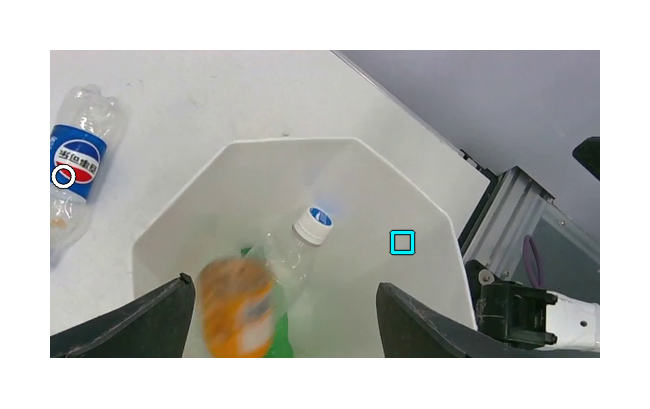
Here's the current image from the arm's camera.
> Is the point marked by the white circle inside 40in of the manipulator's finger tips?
Yes
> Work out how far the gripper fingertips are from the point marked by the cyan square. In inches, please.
7in
